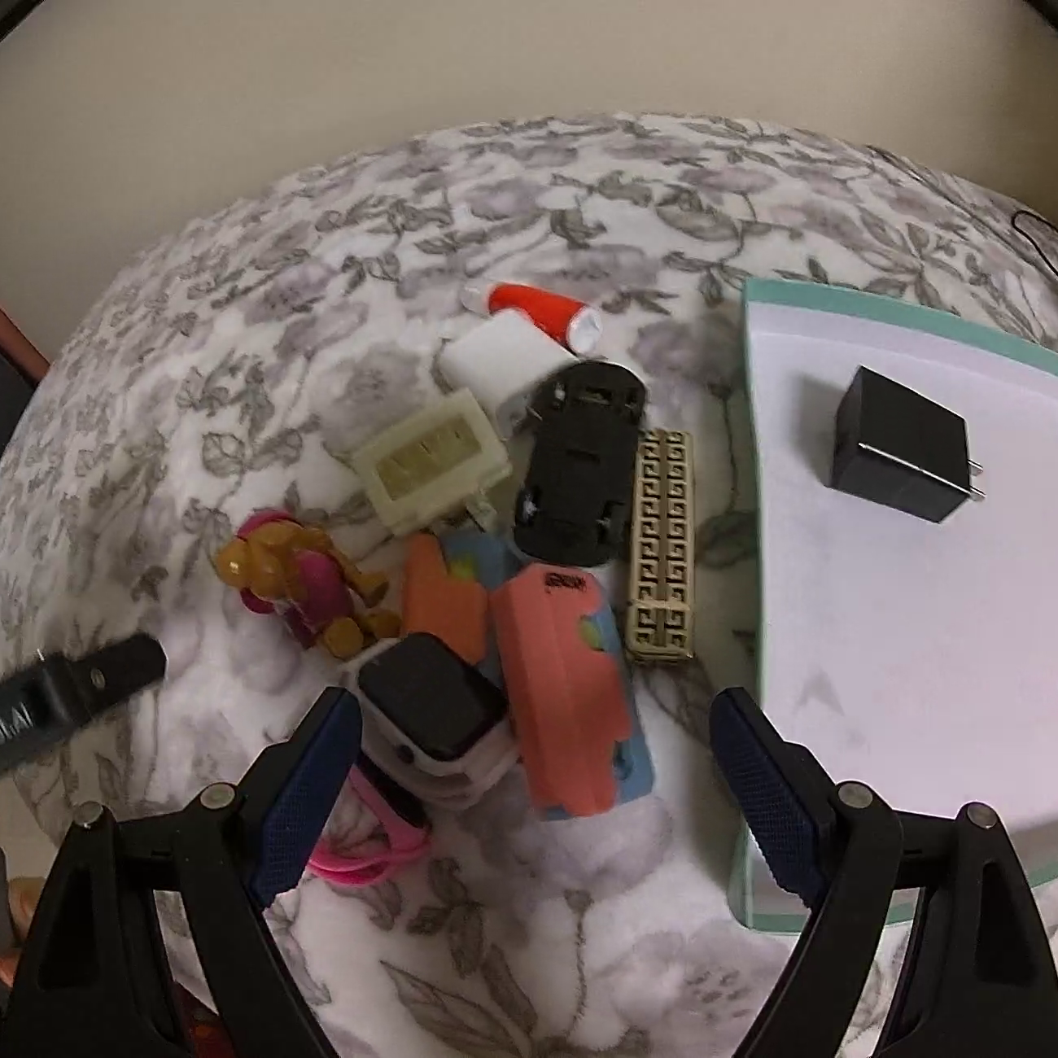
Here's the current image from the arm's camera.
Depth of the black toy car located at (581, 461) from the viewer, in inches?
6.2 inches.
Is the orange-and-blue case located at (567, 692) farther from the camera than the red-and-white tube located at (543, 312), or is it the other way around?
The red-and-white tube.
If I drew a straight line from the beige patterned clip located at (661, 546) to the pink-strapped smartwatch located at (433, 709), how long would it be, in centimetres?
8.4 centimetres.
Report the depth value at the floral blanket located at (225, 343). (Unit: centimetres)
28.0 centimetres.
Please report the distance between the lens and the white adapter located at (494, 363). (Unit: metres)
0.181 metres.
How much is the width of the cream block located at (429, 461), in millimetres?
51 millimetres.
